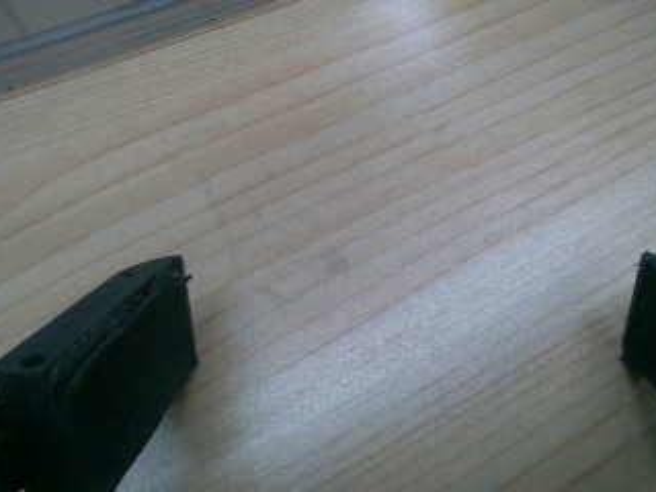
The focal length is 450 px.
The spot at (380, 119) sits 0.12 meters from the camera.
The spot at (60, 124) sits 0.13 meters from the camera.
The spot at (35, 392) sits 0.06 meters from the camera.
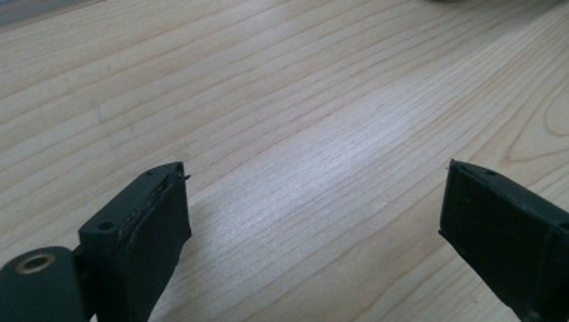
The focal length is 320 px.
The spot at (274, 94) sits 0.14 meters from the camera.
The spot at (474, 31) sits 0.17 meters from the camera.
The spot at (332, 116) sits 0.14 meters from the camera.
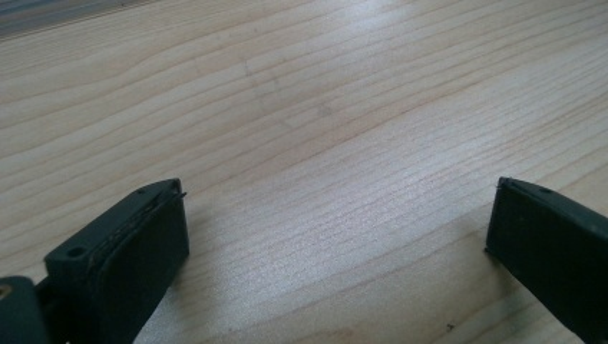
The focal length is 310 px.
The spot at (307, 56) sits 0.13 meters from the camera.
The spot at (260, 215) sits 0.10 meters from the camera.
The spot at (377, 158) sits 0.11 meters from the camera.
